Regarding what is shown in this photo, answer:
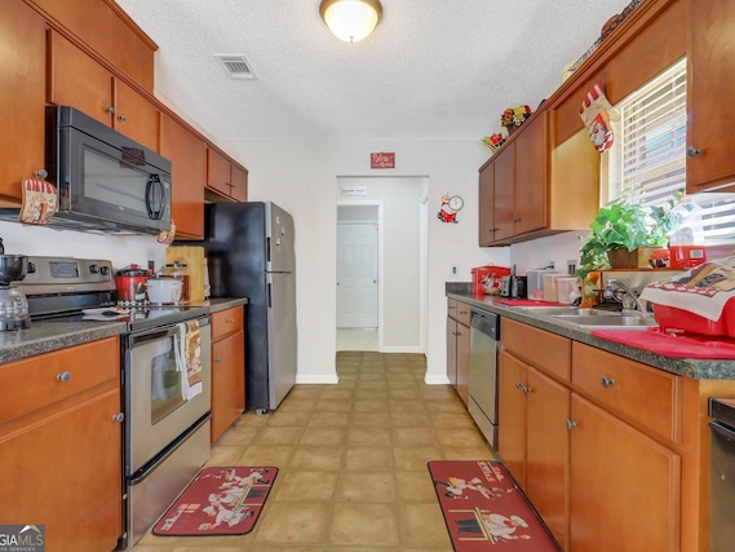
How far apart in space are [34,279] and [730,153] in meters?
2.55

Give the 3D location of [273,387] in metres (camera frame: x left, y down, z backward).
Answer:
(0.72, 0.85, -2.83)

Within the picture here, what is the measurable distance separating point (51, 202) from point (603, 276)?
243cm

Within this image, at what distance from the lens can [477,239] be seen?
11.8ft

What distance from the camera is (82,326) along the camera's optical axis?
1316 millimetres

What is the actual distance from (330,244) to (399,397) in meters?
1.58

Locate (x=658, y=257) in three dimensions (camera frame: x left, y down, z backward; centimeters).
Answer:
(-133, -8, -164)

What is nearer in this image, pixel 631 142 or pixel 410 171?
pixel 631 142

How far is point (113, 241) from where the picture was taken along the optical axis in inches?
88.4

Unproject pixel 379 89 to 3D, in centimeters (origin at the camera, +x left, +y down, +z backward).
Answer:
(-9, -136, -266)

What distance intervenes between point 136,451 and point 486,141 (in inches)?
128

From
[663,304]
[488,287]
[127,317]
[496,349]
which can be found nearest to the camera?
[663,304]

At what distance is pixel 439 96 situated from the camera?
9.00ft

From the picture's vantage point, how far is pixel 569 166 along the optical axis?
2203 mm

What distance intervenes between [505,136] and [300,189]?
197cm

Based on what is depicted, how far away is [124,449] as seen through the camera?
142cm

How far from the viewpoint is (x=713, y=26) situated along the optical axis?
107 cm

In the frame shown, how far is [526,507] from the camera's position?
1.68 metres

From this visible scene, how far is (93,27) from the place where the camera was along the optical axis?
1.83 metres

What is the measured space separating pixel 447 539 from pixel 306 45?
2.62 metres

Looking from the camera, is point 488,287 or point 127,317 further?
point 488,287

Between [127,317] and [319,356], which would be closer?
[127,317]

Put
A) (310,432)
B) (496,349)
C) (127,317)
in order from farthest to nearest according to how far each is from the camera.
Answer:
1. (310,432)
2. (496,349)
3. (127,317)
